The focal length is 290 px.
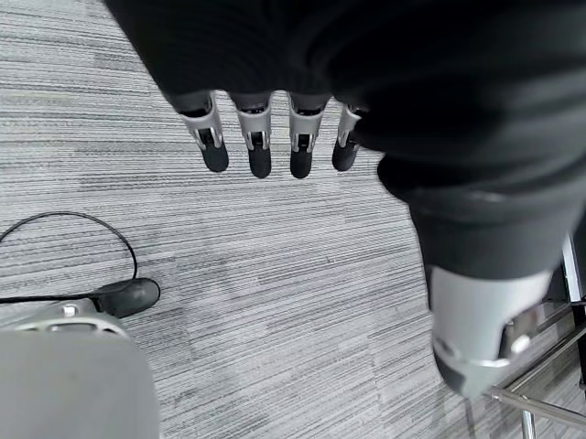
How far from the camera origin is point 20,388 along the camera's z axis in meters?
0.17

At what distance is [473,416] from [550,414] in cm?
38.0

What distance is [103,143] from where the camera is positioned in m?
0.56

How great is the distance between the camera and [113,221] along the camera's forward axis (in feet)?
1.83

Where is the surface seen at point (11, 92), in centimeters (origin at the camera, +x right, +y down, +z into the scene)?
(-51.1, -25.5, 50.1)

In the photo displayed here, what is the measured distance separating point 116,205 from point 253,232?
27.8cm

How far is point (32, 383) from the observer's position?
17.8 cm

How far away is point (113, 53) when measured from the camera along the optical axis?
22.88 inches

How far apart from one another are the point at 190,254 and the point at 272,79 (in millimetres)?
586

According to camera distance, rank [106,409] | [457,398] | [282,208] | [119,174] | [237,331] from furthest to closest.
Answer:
[457,398] > [282,208] > [237,331] > [119,174] > [106,409]

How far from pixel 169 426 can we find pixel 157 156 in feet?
1.78

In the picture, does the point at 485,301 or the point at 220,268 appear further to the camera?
the point at 220,268

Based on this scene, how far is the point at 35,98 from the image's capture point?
51.7 cm

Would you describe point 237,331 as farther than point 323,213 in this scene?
No

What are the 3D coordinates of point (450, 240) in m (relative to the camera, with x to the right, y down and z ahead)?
(0.032, 0.001, 0.060)

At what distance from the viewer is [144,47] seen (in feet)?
0.23

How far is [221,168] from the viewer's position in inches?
6.94

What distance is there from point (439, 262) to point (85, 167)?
0.66 m

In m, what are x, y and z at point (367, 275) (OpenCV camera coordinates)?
(0.198, 0.115, 0.831)

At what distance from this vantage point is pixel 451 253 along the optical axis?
0.06 m

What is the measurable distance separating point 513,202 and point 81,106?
717 mm

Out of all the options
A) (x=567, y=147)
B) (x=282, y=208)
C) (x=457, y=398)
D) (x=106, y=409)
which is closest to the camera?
(x=567, y=147)
